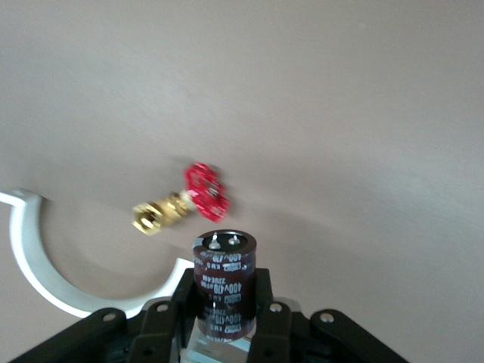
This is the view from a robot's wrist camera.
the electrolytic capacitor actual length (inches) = 2.1
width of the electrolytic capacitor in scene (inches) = 1.1
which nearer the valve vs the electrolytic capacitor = electrolytic capacitor
